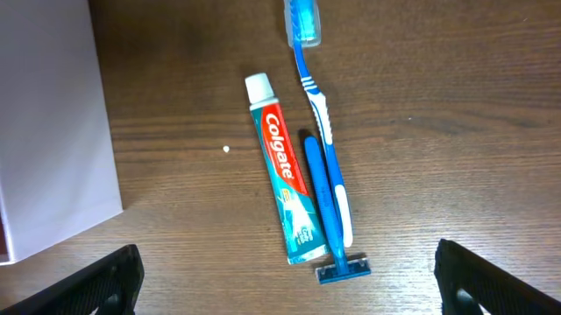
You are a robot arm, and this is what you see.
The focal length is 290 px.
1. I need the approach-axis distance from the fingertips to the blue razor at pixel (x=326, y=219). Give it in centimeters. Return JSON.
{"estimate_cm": 10.1}
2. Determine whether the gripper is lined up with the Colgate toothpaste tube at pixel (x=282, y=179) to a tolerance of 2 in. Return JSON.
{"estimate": true}
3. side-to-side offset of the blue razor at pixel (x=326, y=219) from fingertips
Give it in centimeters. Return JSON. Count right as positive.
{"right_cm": 3.5}
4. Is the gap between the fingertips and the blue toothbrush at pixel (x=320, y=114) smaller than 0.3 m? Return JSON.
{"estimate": true}
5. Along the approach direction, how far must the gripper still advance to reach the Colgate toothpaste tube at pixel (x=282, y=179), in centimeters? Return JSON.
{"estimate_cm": 10.9}
